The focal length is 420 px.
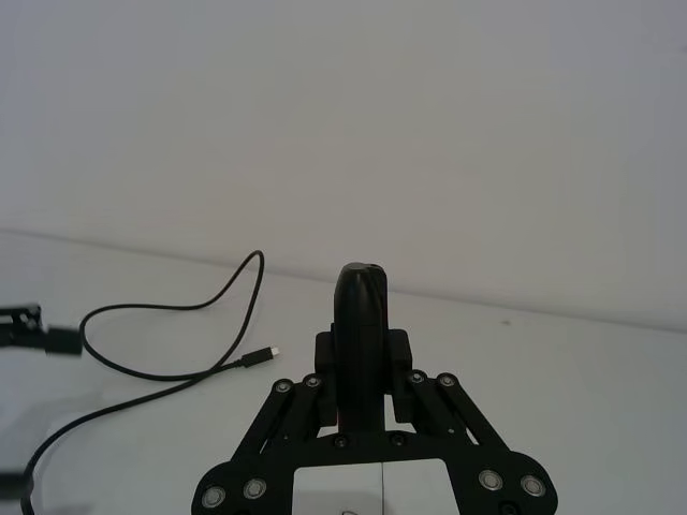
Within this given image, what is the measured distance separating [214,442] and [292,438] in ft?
0.748

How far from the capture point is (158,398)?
35.3cm

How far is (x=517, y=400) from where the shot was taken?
1.159ft

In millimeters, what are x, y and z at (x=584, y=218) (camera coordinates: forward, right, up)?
(427, 247, 40)

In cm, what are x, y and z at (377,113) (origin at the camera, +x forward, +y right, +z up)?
(42.7, 3.6, 14.7)

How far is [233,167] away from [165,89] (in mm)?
111

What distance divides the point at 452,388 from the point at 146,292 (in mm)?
431

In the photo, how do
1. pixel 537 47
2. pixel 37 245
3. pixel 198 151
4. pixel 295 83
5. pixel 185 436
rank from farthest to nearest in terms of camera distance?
pixel 37 245
pixel 198 151
pixel 295 83
pixel 537 47
pixel 185 436

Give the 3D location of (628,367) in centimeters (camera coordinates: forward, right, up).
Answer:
(38.3, 26.2, -10.0)

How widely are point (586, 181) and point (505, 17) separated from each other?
6.81 inches

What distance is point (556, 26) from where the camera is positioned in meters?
0.362

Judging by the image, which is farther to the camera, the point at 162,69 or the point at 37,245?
the point at 37,245

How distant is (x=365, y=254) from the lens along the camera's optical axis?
0.502 m

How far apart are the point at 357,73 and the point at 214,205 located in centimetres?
23.5

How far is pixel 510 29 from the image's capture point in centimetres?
37.0

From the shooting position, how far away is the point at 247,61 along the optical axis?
0.433 m

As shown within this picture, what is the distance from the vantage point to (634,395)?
35.7 centimetres

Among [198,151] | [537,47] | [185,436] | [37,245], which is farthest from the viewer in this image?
[37,245]

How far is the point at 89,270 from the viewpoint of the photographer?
0.521 m

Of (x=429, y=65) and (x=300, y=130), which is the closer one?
(x=429, y=65)

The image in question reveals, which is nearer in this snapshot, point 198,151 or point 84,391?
point 84,391

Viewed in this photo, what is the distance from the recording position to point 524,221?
442mm

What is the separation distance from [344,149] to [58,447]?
1.188 ft
